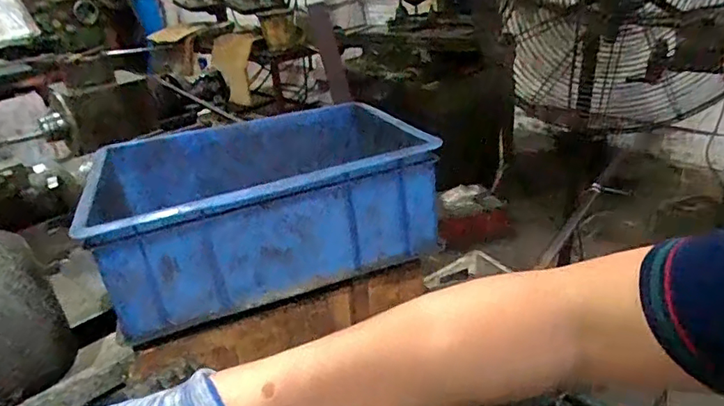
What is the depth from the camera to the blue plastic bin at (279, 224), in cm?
69.1
